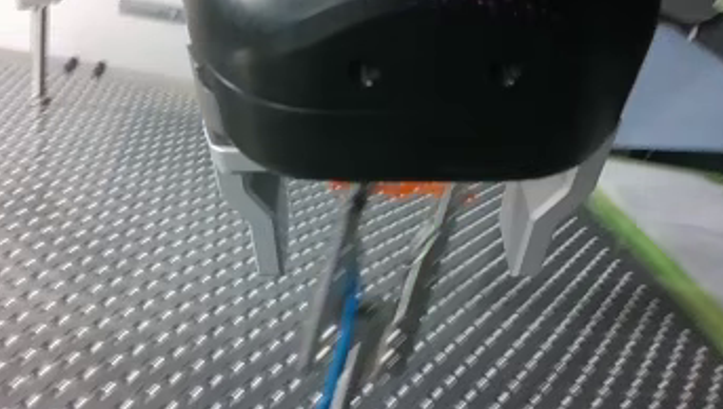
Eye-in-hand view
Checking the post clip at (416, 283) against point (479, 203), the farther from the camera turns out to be point (479, 203).
